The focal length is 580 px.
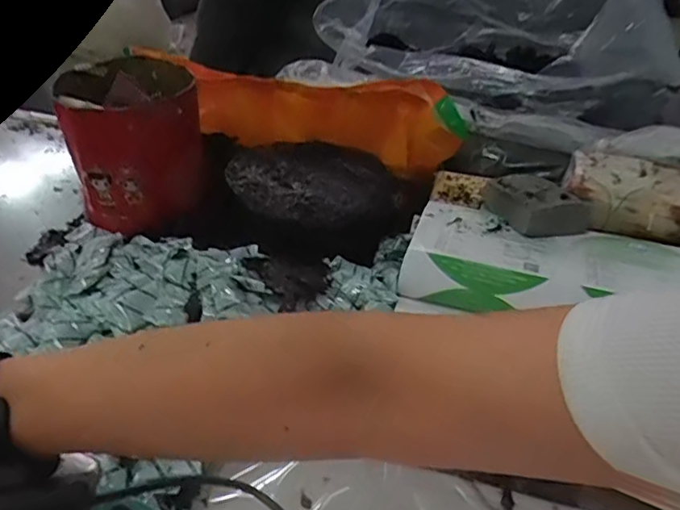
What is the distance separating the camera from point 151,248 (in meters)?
0.642

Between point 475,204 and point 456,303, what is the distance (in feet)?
0.611

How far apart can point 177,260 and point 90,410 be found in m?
0.352

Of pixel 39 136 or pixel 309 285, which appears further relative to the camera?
pixel 39 136

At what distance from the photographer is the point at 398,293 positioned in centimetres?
62.9

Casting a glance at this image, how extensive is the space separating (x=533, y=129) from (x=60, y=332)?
68.4 centimetres

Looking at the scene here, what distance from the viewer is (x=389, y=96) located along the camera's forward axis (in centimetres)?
81.1

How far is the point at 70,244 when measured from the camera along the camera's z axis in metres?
0.659

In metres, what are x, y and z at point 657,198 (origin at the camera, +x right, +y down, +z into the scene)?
(0.382, -0.067, 0.691)

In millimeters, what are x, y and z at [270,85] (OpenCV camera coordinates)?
(-101, -248, 839)

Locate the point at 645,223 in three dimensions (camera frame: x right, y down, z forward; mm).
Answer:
(367, -37, 690)

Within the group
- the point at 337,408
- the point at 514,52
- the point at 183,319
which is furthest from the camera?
the point at 514,52

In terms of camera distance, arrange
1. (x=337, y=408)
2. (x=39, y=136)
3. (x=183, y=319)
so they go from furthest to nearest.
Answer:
(x=39, y=136) > (x=183, y=319) > (x=337, y=408)

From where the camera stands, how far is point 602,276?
0.617 meters

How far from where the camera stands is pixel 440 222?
682 millimetres

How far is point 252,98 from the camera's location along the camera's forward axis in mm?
854

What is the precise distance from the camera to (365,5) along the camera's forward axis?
1166 mm

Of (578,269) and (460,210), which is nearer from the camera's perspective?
(578,269)

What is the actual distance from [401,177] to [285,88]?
0.213m

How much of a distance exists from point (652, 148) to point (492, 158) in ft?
0.710

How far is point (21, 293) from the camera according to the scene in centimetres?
60.7

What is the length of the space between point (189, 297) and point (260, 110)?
41.3cm

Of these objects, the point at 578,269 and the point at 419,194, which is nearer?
the point at 578,269
